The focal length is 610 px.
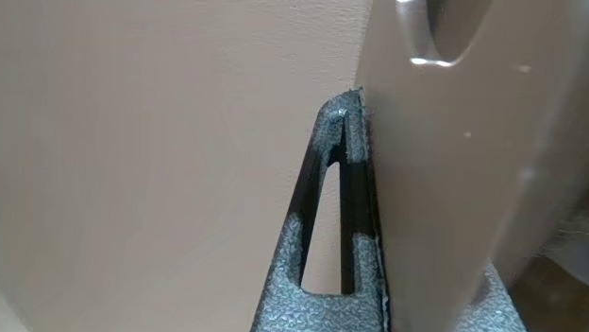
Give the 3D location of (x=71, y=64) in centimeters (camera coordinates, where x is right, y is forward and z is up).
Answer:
(-12.1, 33.1, 5.5)

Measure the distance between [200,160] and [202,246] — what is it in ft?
0.22

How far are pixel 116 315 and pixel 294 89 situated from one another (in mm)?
403

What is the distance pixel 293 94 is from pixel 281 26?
2.3 cm

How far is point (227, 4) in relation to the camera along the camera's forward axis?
200 millimetres

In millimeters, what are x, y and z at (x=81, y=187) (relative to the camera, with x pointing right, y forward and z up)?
(-148, 427, -15)

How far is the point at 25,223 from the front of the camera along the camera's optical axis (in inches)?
24.73

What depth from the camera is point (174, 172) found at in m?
0.30

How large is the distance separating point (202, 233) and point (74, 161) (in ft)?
0.47

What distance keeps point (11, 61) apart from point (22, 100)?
35 mm

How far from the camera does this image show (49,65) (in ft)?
1.17

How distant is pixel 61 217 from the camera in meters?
0.51

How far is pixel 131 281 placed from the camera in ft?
1.48

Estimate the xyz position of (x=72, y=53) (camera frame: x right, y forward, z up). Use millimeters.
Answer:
(-116, 319, 59)

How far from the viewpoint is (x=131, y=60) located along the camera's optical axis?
0.894 ft

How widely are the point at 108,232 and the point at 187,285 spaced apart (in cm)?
9.7

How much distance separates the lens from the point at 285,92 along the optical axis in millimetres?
202

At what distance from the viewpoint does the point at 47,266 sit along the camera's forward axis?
2.136ft
